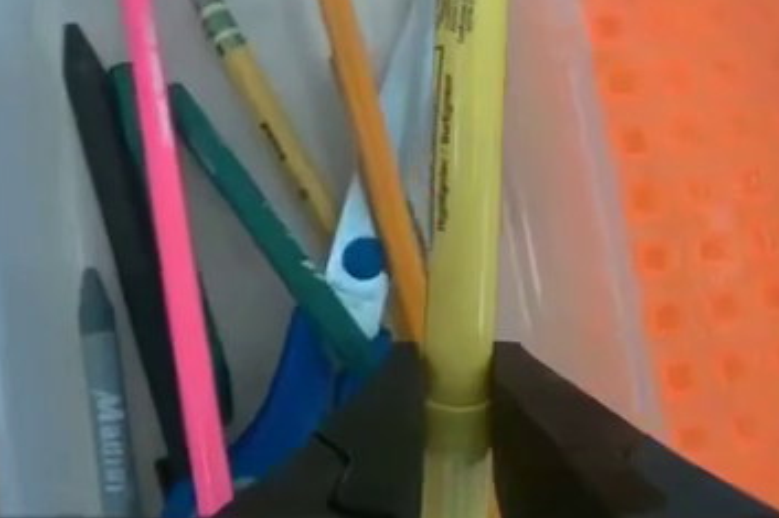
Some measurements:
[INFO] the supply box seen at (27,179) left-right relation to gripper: left
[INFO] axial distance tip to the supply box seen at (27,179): 2.7 inches
